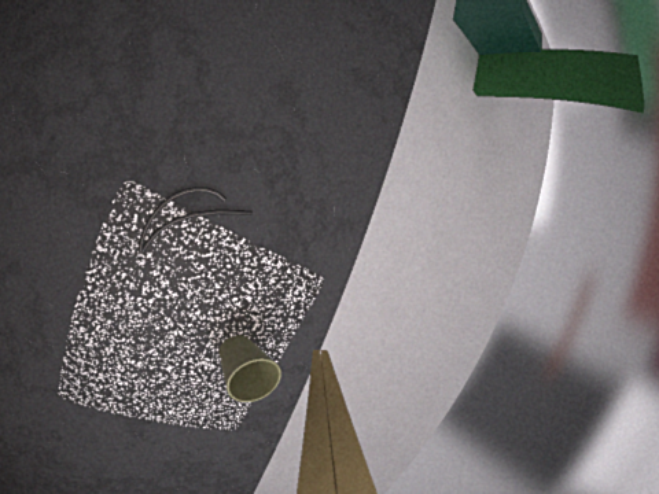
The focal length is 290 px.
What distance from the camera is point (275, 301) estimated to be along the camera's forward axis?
462 mm

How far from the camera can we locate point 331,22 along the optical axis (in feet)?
1.209

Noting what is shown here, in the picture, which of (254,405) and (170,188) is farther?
(254,405)

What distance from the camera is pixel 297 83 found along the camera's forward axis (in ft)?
1.226

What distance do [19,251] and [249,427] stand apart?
0.541 m

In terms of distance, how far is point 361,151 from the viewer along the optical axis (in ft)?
1.564

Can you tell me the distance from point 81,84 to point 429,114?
1886mm

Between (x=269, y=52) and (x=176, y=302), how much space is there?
38.0 cm

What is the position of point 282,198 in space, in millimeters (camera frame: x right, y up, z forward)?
(-69, 72, 418)

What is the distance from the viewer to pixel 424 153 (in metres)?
1.762

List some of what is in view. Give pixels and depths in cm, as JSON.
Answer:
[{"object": "cup", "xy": [251, 375], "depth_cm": 43.1}]

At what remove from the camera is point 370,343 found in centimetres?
201.1

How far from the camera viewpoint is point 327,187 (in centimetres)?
45.8

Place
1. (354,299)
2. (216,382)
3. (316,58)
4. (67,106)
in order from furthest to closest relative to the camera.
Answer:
(354,299) > (216,382) > (316,58) > (67,106)

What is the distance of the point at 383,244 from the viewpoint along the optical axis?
69.61 inches

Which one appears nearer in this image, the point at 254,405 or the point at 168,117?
the point at 168,117

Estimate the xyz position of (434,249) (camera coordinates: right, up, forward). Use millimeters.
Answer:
(810, -16, 2130)

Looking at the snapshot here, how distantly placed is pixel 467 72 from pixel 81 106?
2473 mm
